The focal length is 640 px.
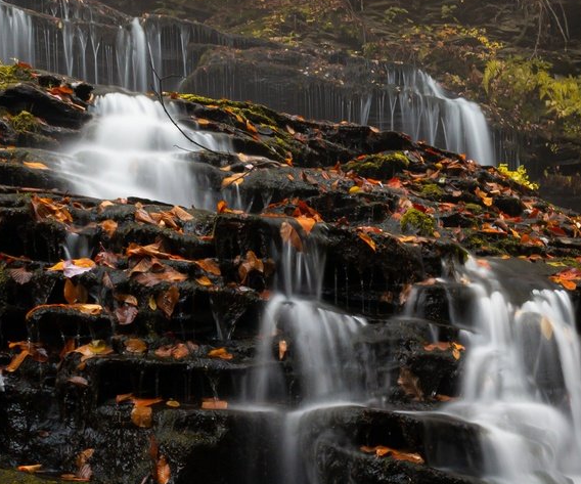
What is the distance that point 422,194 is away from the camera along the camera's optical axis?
26.9 feet

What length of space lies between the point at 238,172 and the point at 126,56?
6.87 meters

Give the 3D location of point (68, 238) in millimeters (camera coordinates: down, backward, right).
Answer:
(-22, -4535, -1606)

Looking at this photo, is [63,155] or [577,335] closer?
[577,335]

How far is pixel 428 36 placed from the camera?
652 inches

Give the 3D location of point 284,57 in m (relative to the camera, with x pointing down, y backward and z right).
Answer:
(-3.76, -13.35, -0.14)

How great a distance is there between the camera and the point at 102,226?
465 cm

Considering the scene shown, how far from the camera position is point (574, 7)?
1591 cm

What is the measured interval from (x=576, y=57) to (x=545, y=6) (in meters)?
1.62

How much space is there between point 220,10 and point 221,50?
6.16 metres

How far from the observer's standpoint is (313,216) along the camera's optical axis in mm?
5834

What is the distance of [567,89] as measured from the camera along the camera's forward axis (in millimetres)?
13506

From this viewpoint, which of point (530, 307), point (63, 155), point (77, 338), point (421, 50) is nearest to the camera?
point (77, 338)

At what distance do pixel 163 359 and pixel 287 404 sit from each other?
86 centimetres

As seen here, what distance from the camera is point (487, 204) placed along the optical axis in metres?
8.33

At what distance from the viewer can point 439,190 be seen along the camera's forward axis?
8.37 metres

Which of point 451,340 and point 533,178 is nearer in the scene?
point 451,340

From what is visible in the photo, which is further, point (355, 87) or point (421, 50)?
point (421, 50)

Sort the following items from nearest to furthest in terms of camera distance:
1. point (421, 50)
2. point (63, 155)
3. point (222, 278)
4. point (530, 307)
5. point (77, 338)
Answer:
point (77, 338) → point (222, 278) → point (530, 307) → point (63, 155) → point (421, 50)

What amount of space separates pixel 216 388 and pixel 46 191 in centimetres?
266

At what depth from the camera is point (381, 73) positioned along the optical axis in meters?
13.5

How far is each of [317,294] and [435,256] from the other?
1.21 metres

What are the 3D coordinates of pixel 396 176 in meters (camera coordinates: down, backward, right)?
(-0.87, -8.84, 1.40)
